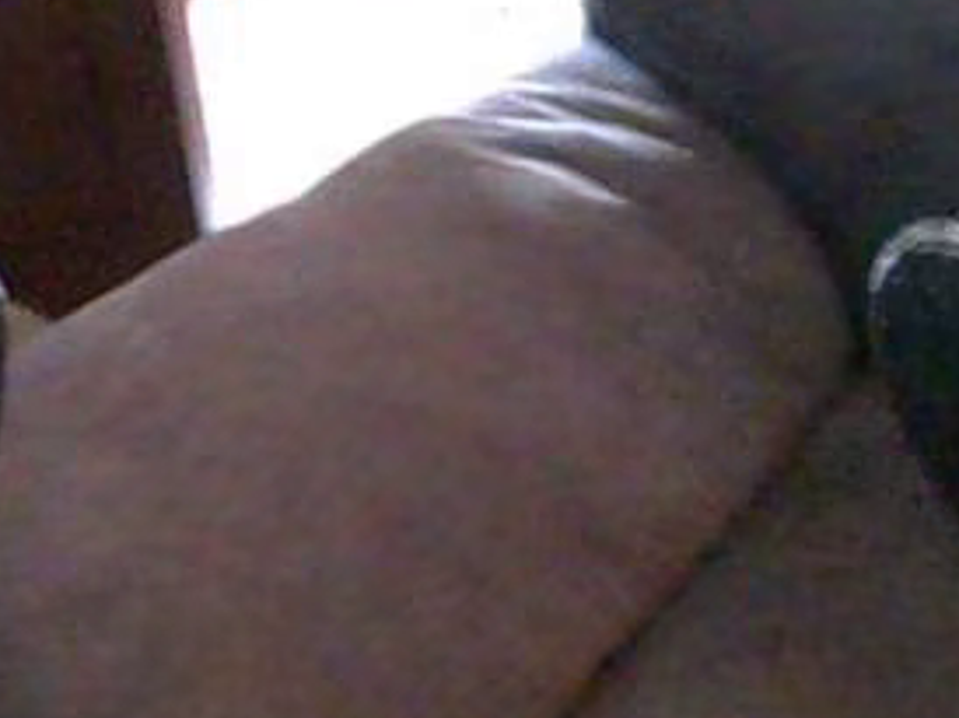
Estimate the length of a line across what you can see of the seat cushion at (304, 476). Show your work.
Actual size ≈ 25.8 cm
Opposite edges: (95, 308), (575, 694)
Size in the image = √((575 - 95)² + (694 - 308)²) = 616 px
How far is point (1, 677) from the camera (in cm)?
47.2
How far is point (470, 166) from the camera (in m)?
0.73
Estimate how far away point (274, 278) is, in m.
0.63
